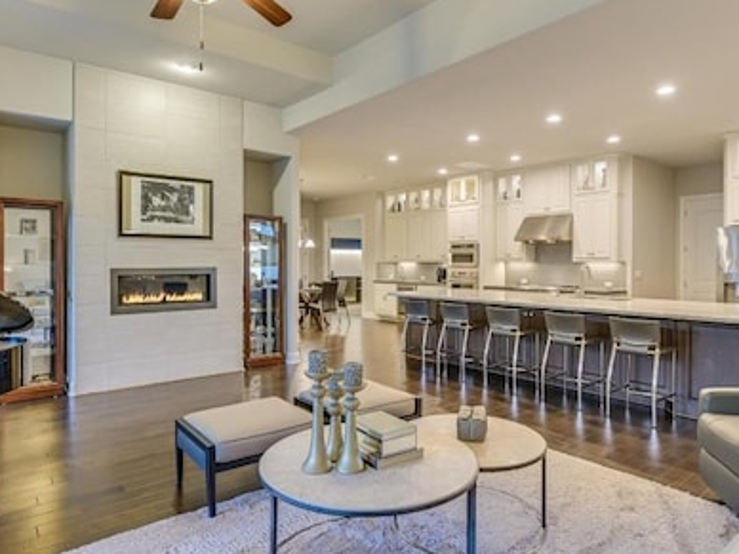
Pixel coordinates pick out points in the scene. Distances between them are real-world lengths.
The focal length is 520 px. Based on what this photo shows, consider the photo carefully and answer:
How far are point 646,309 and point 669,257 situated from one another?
438cm

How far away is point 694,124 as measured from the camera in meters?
5.69

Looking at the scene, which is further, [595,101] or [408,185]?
[408,185]

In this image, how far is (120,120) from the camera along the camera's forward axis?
518 centimetres

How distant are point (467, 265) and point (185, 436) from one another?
7.14 m

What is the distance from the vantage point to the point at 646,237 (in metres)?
7.53

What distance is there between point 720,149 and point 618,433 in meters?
5.08

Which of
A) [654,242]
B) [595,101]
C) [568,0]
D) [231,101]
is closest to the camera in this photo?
[568,0]

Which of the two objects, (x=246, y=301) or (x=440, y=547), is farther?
(x=246, y=301)

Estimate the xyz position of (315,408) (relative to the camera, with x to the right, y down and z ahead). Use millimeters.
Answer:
(-195, 480, 1921)

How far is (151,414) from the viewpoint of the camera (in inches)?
172

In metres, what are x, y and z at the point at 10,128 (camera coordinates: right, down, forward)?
(-3.42, -1.43, 5.06)

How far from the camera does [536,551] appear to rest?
2.21 meters

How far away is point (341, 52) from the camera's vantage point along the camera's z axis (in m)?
5.15

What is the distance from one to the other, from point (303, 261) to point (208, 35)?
9.78m

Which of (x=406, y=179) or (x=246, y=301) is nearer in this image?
(x=246, y=301)

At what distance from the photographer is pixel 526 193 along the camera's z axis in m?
8.53

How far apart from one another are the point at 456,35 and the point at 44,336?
463 centimetres

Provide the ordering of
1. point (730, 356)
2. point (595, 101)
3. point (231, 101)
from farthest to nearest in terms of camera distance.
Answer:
point (231, 101)
point (595, 101)
point (730, 356)

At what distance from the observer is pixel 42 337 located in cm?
510

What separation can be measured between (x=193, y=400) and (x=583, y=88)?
177 inches

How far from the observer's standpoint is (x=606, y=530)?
2.37m

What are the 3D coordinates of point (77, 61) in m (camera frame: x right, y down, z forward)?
(-2.72, -2.01, 4.90)
